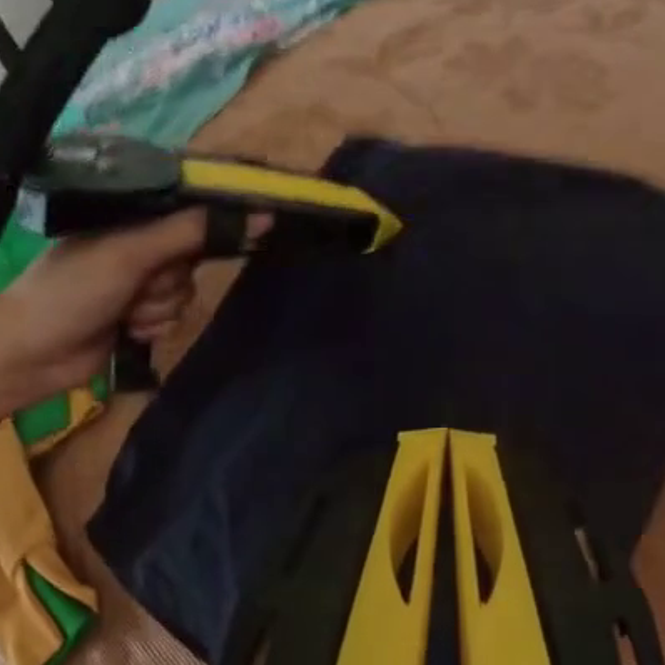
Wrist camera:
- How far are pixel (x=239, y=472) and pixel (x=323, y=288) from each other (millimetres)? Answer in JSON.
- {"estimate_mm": 129}
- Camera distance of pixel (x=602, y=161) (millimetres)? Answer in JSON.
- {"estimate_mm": 357}
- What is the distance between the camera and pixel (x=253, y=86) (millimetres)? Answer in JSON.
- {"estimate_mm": 639}
